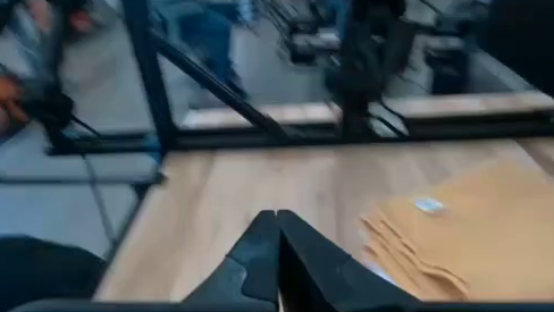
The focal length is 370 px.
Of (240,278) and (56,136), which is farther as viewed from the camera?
(56,136)

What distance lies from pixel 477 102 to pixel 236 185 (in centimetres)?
56.0

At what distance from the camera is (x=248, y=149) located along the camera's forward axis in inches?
28.90

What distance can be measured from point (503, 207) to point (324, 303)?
19.22 inches

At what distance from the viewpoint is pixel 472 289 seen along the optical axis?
0.359 meters

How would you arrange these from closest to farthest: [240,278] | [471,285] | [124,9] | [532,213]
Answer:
[240,278] < [471,285] < [532,213] < [124,9]

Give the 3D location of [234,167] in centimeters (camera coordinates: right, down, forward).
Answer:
(-8.1, 2.1, 68.0)

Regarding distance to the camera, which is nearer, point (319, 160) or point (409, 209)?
point (409, 209)

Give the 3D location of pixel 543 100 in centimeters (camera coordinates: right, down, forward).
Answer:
(54.9, -11.4, 82.0)

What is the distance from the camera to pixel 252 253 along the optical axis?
76 mm

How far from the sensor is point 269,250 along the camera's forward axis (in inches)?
3.06

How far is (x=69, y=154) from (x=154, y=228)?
0.388 meters

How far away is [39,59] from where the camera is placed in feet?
2.439

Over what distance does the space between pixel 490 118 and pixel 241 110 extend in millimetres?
477

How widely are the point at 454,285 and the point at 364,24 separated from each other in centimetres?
27.4

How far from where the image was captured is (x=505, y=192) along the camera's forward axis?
0.493 m

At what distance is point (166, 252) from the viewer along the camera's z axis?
49.7cm

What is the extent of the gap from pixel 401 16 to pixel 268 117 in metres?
0.390

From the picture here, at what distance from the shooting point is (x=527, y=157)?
64.5cm

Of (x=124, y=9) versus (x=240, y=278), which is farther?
(x=124, y=9)

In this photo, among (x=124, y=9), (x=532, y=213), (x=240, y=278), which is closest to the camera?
(x=240, y=278)

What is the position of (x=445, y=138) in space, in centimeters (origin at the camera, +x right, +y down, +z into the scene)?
(30.6, -3.0, 70.5)

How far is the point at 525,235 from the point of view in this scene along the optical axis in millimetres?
427
